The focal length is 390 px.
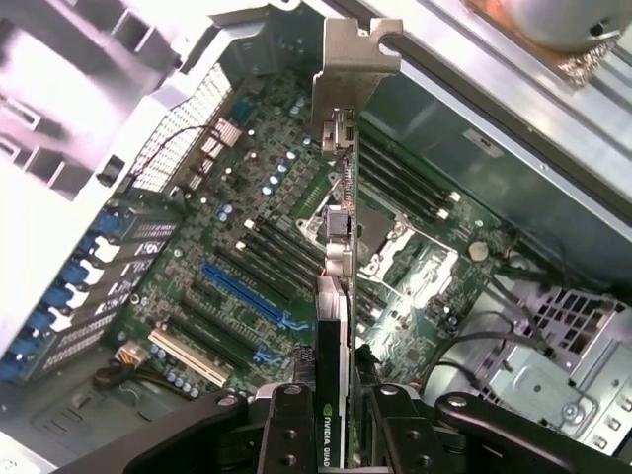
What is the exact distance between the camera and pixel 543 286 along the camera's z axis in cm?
40.6

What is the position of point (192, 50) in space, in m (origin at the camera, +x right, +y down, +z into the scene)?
(-0.078, -0.120, 0.243)

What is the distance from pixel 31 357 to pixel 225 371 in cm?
16.6

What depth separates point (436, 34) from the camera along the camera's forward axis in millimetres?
398

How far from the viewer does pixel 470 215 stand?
386 millimetres

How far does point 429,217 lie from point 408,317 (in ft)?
0.33

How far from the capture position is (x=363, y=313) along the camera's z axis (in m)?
0.38

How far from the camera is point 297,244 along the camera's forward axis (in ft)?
1.25

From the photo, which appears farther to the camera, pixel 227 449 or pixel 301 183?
pixel 301 183

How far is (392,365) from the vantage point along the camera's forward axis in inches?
15.29

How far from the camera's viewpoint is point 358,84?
126 mm

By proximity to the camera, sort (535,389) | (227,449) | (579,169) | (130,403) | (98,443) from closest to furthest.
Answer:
1. (227,449)
2. (579,169)
3. (98,443)
4. (535,389)
5. (130,403)

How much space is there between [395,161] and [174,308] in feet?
0.86

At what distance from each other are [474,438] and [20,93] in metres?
0.48

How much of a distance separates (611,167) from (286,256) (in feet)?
1.16

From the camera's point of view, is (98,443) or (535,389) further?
(535,389)

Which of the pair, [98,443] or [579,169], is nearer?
[579,169]

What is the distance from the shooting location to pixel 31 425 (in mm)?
255

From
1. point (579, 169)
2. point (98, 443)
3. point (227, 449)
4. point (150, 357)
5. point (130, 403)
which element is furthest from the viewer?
point (150, 357)

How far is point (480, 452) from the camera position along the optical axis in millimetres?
94

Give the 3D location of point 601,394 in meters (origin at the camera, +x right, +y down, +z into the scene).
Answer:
(0.235, 0.125, 0.315)

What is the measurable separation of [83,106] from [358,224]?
0.30 metres

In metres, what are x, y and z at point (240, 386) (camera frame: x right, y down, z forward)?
(-0.075, 0.145, 0.387)
